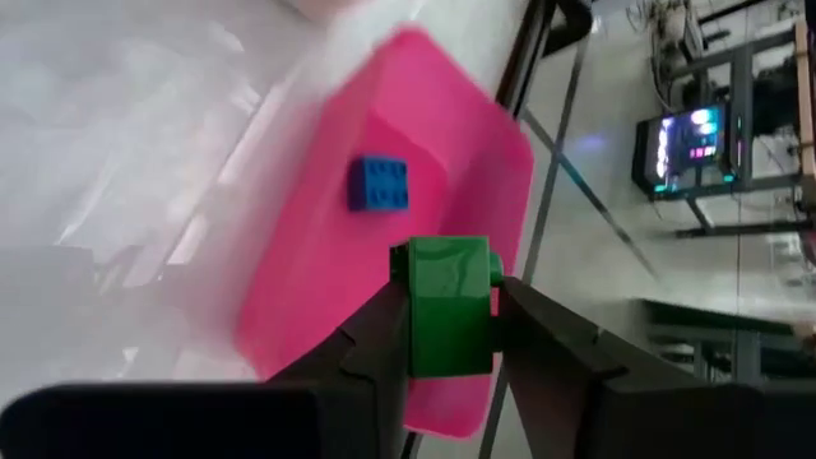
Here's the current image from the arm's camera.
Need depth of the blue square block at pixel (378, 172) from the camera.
Its depth is about 24.5 cm.
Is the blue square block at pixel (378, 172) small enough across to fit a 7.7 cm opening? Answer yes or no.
Yes.
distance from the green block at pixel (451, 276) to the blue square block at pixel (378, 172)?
Roughly 15.8 cm.
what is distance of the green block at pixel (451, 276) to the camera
9.6 cm.
